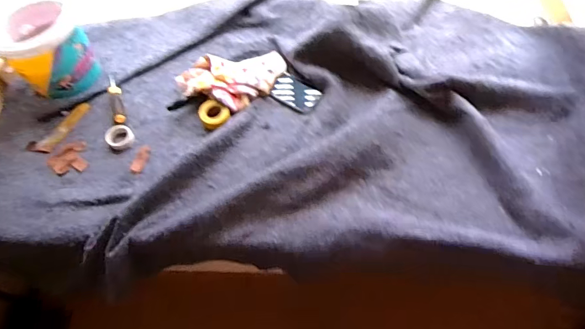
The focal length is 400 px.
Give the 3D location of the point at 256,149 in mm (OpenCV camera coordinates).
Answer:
(-84, -34, 911)

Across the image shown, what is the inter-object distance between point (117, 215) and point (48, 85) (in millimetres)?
438

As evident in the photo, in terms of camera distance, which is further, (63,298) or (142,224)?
(63,298)

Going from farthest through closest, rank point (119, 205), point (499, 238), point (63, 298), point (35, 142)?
point (63, 298) > point (35, 142) > point (119, 205) > point (499, 238)

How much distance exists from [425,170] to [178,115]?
586 millimetres

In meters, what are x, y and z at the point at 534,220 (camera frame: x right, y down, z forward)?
(0.466, 0.108, 0.770)

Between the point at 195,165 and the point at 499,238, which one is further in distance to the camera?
the point at 195,165

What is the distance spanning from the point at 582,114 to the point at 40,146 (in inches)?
50.22

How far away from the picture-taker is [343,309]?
0.759 meters

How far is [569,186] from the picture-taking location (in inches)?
32.43

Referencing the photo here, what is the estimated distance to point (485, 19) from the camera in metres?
1.081

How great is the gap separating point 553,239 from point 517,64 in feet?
1.458

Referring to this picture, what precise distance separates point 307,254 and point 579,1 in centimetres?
91.4

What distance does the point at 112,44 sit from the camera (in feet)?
3.663

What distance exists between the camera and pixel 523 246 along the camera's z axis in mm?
764

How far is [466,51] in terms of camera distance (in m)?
1.018

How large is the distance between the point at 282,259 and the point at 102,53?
765 mm

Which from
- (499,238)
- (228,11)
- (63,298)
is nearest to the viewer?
(499,238)

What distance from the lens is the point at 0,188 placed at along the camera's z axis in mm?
899

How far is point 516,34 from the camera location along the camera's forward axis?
1.034m

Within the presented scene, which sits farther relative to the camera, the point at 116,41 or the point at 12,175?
the point at 116,41

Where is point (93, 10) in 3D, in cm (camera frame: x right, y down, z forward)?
(-60.7, -47.0, 121.1)

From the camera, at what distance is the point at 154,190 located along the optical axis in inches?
32.84
